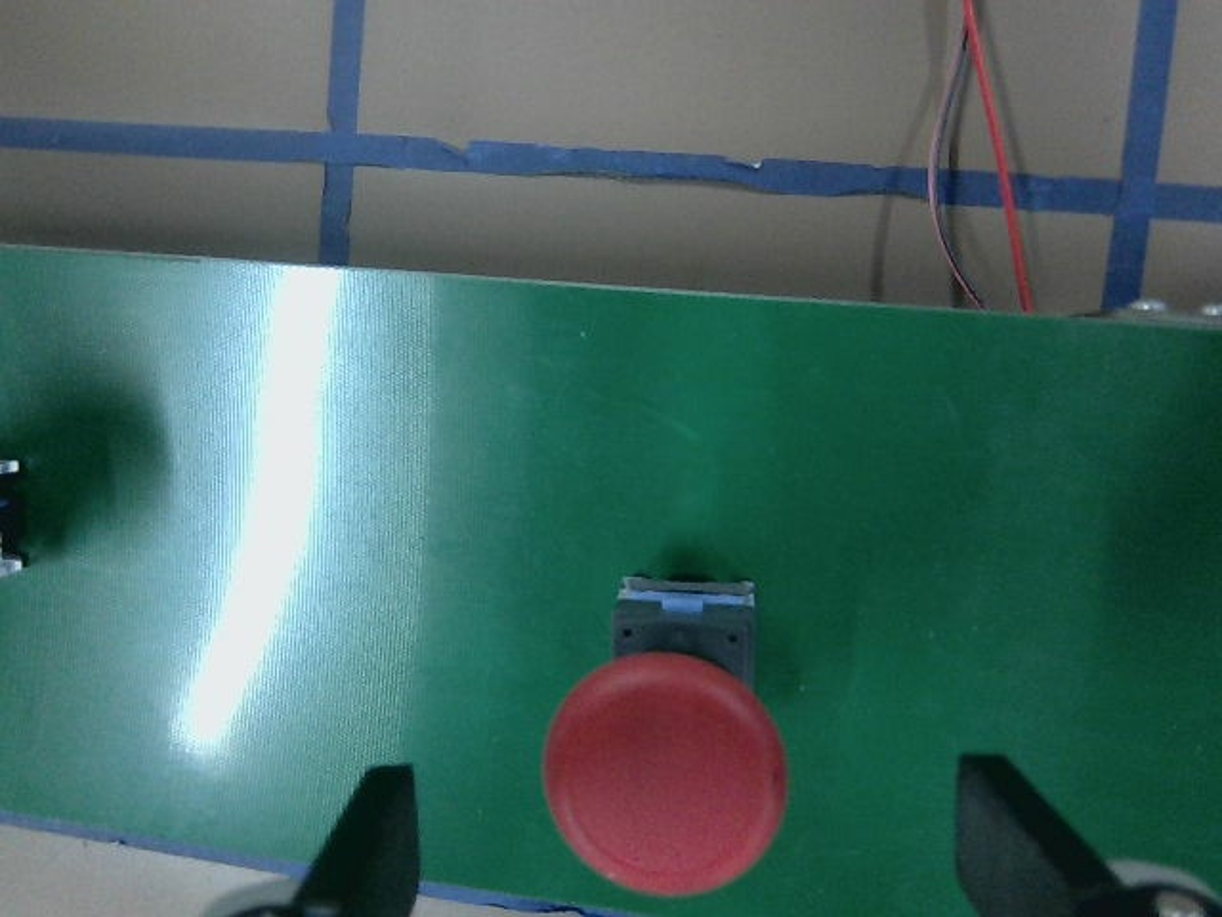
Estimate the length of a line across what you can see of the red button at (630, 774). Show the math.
Real size: about 4.6 cm
Edge pixels: (545, 774), (785, 774)
Size in pixels = 785 - 545 = 240 px
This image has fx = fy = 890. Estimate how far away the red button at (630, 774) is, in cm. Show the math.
Depth = focal length * real size / size in pixels = 890 * 4.6 / 240 = 17.1 cm
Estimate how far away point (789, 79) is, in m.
0.260
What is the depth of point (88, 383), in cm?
22.0
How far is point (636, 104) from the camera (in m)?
0.266
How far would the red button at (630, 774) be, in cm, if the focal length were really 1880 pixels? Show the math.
Depth = focal length * real size / size in pixels = 1880 * 4.6 / 240 = 36.0 cm
